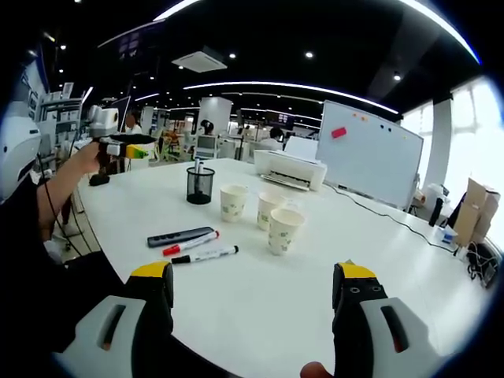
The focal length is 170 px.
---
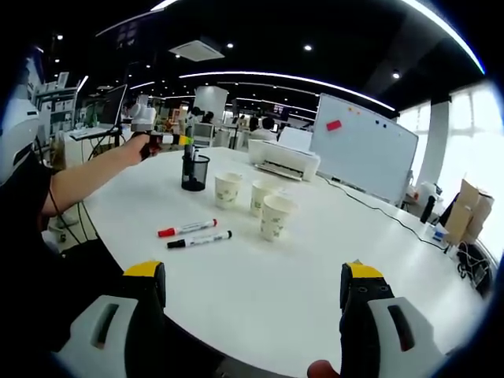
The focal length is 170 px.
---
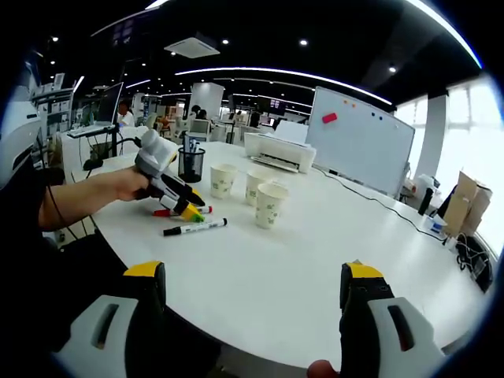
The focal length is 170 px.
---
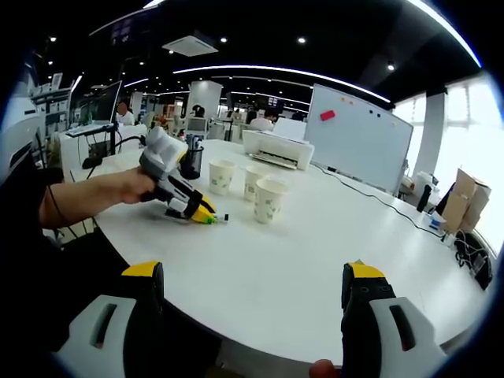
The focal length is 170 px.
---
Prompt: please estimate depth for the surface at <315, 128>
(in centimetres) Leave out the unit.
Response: 110.9

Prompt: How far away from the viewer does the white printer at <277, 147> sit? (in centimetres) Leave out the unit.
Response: 92.9

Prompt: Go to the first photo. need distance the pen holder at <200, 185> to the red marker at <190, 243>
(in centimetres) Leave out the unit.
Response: 21.2

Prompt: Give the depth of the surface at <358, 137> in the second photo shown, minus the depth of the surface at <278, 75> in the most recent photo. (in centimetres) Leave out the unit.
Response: -321.8

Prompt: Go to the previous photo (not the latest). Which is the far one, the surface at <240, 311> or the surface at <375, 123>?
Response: surface at <375, 123>

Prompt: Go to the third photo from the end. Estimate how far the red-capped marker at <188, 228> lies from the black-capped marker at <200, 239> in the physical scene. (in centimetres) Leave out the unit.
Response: 4.3

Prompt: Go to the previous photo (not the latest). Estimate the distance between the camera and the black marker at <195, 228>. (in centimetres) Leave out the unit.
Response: 29.7

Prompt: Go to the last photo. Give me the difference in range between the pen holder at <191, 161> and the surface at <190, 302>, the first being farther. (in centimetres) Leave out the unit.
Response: 32.3

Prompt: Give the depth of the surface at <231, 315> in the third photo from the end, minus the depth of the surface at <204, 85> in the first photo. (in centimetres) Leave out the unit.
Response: -397.3

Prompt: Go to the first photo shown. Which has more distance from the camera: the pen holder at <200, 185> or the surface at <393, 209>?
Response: surface at <393, 209>

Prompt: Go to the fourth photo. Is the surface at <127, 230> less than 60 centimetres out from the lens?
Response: yep

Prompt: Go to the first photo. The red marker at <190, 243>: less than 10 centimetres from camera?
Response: nope

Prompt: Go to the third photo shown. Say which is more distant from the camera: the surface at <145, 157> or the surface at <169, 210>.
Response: surface at <169, 210>

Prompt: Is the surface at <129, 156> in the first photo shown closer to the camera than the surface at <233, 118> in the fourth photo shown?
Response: yep

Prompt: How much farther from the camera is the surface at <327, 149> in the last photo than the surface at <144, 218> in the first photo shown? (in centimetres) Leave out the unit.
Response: 77.6

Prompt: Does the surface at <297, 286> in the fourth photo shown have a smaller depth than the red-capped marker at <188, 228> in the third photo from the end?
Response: yep

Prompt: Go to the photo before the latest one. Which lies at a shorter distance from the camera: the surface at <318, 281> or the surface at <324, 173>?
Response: surface at <318, 281>

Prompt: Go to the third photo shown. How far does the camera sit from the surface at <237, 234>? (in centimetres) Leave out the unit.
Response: 32.1

